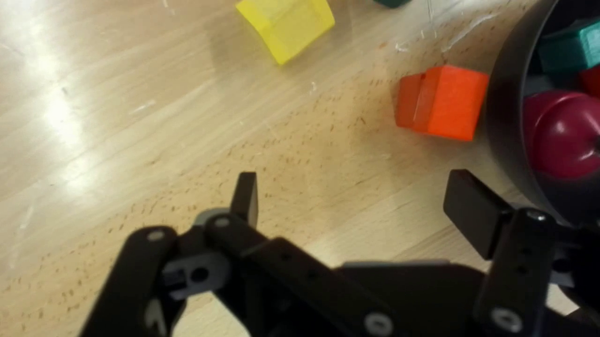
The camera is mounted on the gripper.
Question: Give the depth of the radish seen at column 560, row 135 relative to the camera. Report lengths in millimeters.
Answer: Close to 196 millimeters.

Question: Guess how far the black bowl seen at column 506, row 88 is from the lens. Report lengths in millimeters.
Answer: Looks like 184 millimeters.

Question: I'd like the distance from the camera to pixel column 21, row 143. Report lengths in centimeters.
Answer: Approximately 21.0 centimeters.

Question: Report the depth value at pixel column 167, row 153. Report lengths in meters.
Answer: 0.221 meters.

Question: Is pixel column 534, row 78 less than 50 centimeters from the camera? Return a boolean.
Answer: True

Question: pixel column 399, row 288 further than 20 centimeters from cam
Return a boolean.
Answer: False

